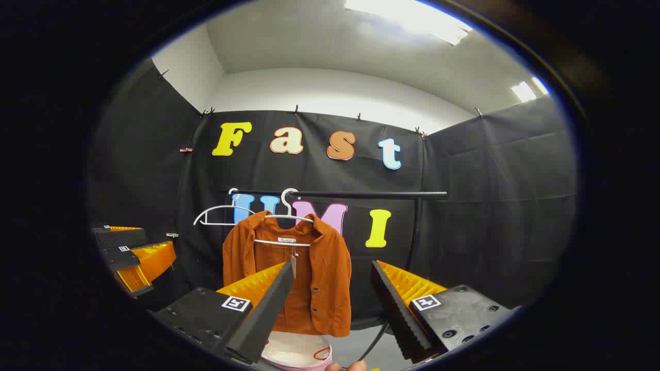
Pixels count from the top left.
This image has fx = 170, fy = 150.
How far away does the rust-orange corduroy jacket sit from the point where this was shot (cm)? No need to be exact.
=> 50 cm.
